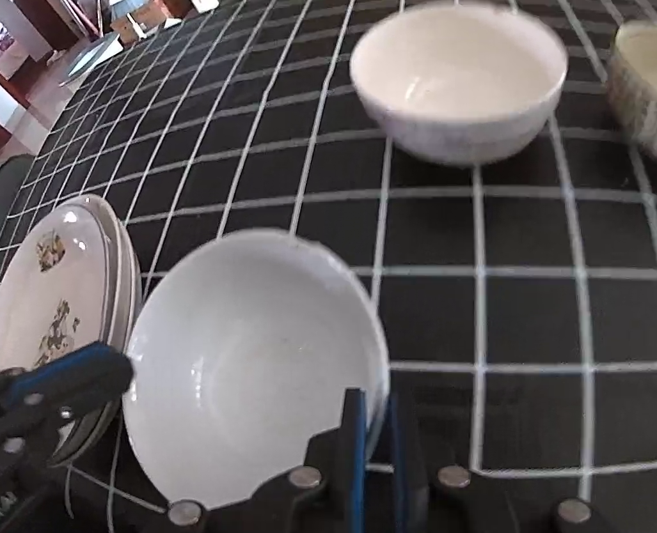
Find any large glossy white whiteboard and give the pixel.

This photo doesn't show any large glossy white whiteboard.

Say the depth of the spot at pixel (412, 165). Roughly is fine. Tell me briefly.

Maybe 22 centimeters.

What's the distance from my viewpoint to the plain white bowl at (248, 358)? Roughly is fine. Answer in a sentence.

Its depth is about 17 centimeters.

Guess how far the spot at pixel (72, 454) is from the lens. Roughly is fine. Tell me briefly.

Somewhere near 16 centimeters.

